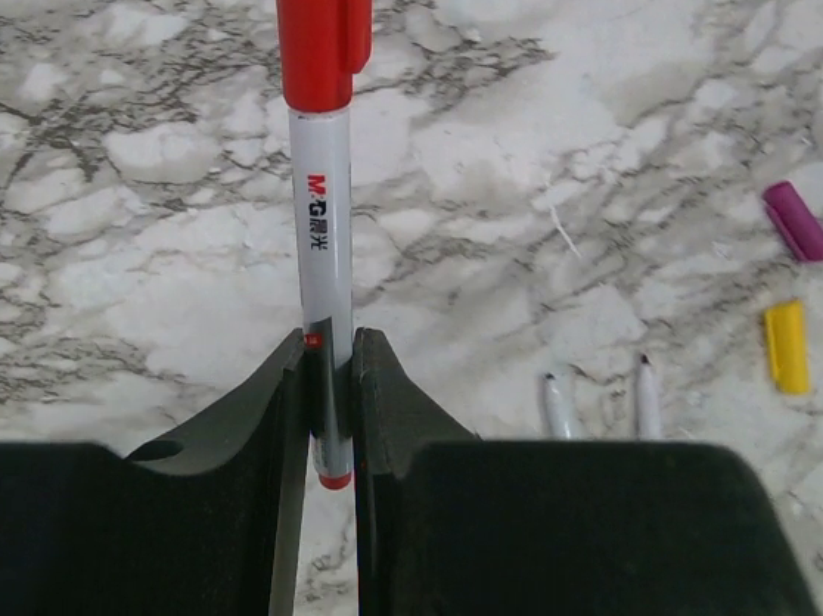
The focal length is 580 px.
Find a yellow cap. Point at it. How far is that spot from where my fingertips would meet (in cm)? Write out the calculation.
Where the fingertips would meet: at (334, 341), depth ≈ 14.9 cm
Yellow cap: at (785, 320), depth ≈ 25.3 cm
Forward = object depth − fingertip depth = 25.3 − 14.9 = 10.4 cm
Right of the fingertips ≈ 19.4 cm
Down from the fingertips ≈ 0.4 cm
Distance = √(forward² + right² + down²) = √(10.4² + 19.4² + 0.4²) = 22.0 cm
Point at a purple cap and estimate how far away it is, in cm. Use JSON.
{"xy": [801, 229], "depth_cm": 25.8}
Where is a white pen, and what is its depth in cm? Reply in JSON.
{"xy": [646, 383], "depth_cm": 24.1}
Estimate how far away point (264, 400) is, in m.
0.095
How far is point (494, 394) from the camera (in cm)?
23.2
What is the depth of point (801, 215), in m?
0.257
